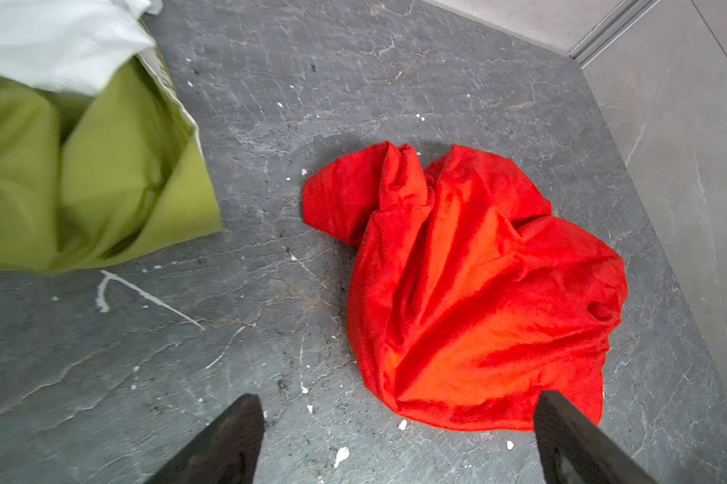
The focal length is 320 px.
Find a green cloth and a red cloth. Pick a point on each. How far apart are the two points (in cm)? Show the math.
Green cloth: pixel (77, 179), depth ≈ 17.6 cm
Red cloth: pixel (488, 291), depth ≈ 29.5 cm
Gap in the image plane ≈ 26.9 cm
Depth gap = 29.5 − 17.6 = 11.9 cm
Distance = √(gap in the image plane² + depth gap²) = √(26.9² + 11.9²) = 29.4 cm
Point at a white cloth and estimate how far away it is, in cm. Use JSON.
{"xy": [39, 22], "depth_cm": 17.8}
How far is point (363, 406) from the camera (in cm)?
24.9
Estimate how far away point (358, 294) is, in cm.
23.9
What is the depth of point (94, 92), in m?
0.187
